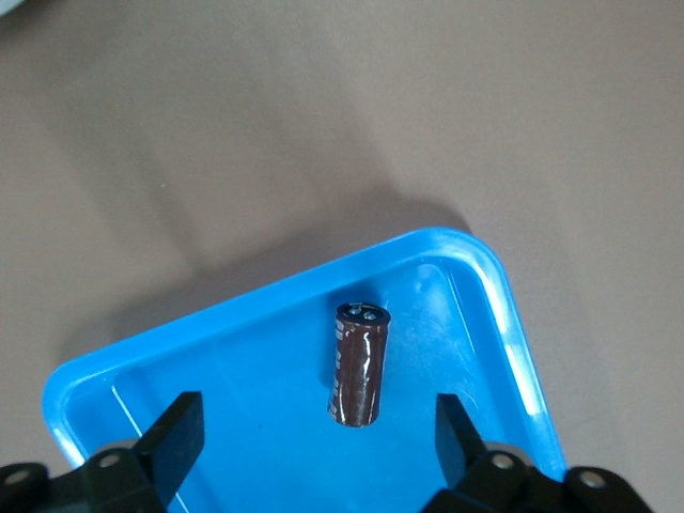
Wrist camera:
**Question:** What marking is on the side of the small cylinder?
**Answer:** Pale printed lettering

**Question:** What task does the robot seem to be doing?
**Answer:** Picking up or placing a small part in a tray

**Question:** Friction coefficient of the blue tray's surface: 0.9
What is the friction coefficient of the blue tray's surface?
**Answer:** The friction coefficient of the blue tray's surface is 0.9.

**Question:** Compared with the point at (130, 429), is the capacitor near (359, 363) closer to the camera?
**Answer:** Yep.

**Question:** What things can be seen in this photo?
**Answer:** A brown capacitor, a blue tray, black gripper fingers and a plain surface

